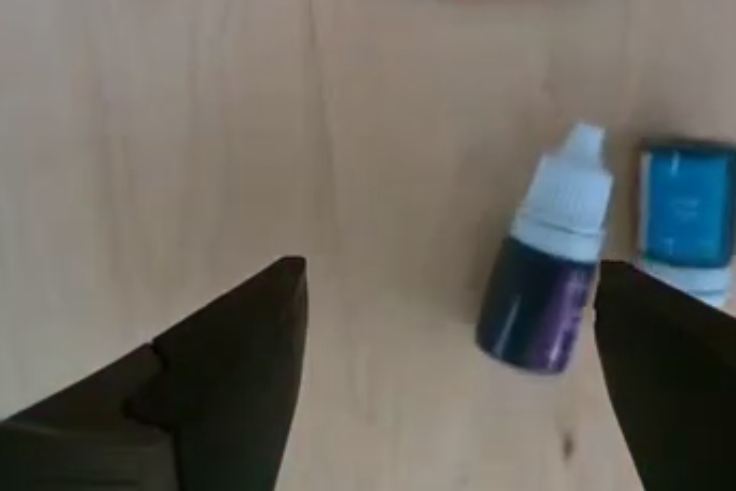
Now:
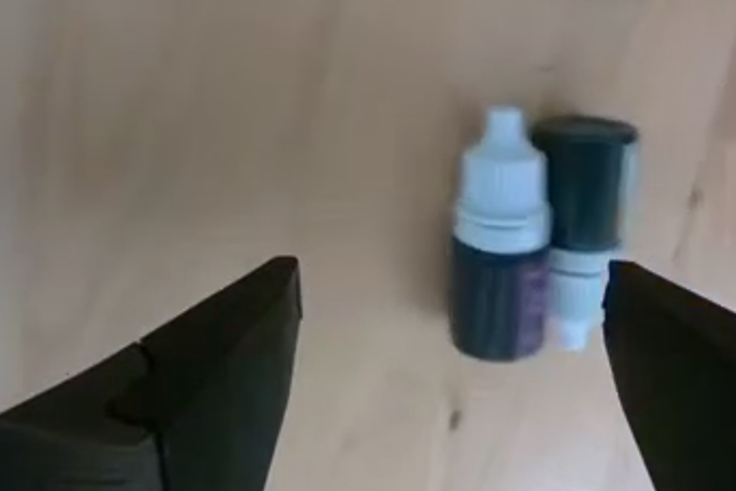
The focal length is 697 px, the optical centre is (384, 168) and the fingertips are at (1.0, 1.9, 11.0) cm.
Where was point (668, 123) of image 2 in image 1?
[713, 97]
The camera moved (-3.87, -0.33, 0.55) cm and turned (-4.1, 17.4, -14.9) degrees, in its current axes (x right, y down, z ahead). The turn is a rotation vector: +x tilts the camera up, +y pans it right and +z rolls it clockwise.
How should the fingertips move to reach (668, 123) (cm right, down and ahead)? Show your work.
Match in image 1: (713, 97)
Lens distortion: small
With the camera's turn undone = (713, 97) rotated by (4.1, -17.4, 14.9) degrees = (496, 109)
Parallax in x = 496 - 668 = -172 px
Pixels from centre = 496 - 384 = 112 px
Depth = (focal length · move right - pixels from centre · move ahead) / parallax = (697 · (-3.87) - 112 · 0.55) / (-172) = (-2697.39 - 61.6) / (-172) = -2758.99 / (-172) = 16.0 cm
Right of the camera = (x - centre x) · depth / focal length = (668 - 384) · 16.0 / 697 = 6.5 cm
Down from the camera = (y - centre y) · depth / focal length = (123 - 168) · 16.0 / 697 = -1.0 cm
From the fingertips = (right, down, depth) - fingertips = (6.5, -1.0, 16.0) - (1.0, 1.9, 11.0) = (5.5, -2.9, 5.0) cm
Between the fingers? no
